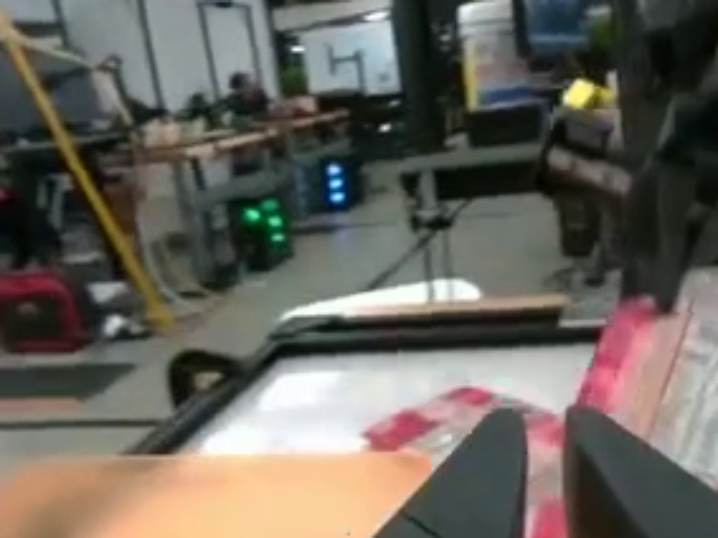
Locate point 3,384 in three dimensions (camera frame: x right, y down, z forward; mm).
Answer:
(-1583, 529, 3947)

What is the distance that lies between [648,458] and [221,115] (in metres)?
5.812

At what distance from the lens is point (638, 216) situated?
0.425m

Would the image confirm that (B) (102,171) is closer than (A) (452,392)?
No

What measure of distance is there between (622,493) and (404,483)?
1.178 feet

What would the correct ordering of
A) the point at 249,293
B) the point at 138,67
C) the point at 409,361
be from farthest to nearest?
1. the point at 138,67
2. the point at 249,293
3. the point at 409,361

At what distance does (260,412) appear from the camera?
2.308 ft

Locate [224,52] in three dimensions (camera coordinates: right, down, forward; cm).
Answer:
(-86.1, -143.4, 571.0)

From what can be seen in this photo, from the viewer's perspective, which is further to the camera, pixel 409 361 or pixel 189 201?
pixel 189 201

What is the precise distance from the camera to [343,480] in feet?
1.429

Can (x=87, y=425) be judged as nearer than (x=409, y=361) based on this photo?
No

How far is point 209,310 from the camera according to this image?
4.677 meters

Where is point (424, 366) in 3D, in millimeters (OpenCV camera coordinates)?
(62, 88, 740)

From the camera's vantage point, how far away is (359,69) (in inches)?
223.40

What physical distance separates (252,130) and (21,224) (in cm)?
157.1

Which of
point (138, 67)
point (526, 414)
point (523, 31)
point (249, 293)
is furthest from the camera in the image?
point (138, 67)

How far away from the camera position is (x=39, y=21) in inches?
221.27

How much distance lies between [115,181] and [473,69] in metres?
4.149

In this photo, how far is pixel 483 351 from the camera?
2.489 ft

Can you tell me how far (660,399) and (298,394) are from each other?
42.2cm

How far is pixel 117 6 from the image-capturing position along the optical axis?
5.605m

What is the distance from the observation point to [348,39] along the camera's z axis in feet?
18.538

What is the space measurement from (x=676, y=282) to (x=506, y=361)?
33.8cm
